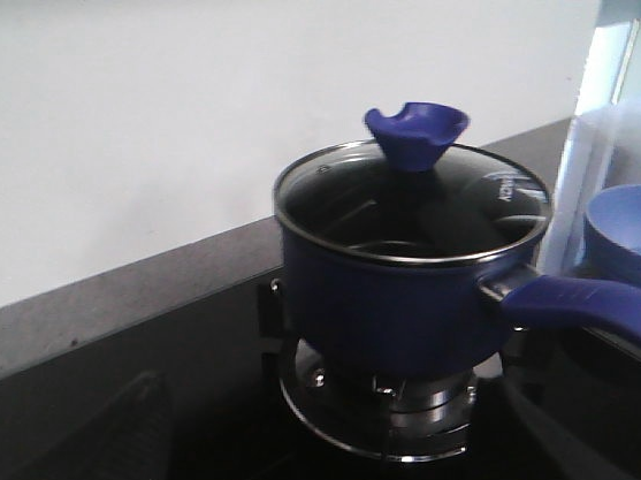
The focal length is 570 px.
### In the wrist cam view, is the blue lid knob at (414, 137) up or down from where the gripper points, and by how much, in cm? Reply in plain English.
For the arm to point straight at the blue lid knob at (414, 137), its up/down shift in the gripper's own frame is 2.4 centimeters up.

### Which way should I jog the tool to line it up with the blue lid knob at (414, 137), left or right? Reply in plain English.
To center on the blue lid knob at (414, 137), the arm must translate right.

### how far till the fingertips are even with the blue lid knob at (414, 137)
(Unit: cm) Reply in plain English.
For the fingertips to be even with the blue lid knob at (414, 137), the arm must advance 20.5 centimeters.

